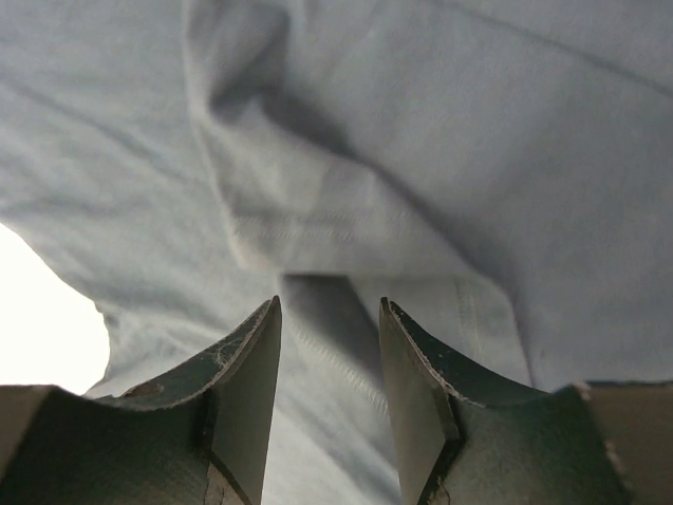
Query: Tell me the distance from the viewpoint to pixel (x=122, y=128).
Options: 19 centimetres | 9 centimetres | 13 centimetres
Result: 19 centimetres
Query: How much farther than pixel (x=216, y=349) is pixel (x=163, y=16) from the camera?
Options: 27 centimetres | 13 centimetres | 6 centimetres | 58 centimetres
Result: 6 centimetres
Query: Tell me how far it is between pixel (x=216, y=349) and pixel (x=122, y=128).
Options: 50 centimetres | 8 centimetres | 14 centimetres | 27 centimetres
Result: 14 centimetres
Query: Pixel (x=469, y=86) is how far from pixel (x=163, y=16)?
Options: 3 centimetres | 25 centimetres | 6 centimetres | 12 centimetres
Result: 12 centimetres
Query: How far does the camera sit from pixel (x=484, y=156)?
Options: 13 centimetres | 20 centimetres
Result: 13 centimetres
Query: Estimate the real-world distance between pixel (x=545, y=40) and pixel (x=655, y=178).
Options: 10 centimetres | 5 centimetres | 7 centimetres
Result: 5 centimetres
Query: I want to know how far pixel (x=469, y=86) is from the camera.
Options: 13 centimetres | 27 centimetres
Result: 13 centimetres
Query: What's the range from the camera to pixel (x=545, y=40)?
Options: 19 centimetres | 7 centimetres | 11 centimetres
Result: 11 centimetres
